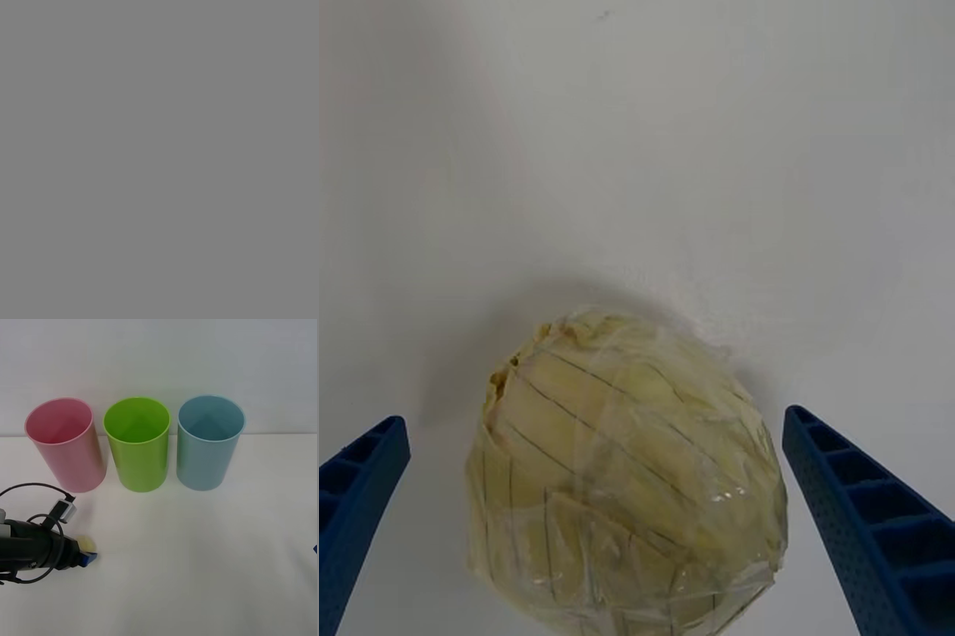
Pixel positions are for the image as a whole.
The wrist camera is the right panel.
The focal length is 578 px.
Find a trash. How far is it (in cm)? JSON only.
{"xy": [624, 490], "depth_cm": 9.3}
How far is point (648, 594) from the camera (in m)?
0.093
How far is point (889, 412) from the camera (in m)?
0.158
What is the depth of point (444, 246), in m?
0.148
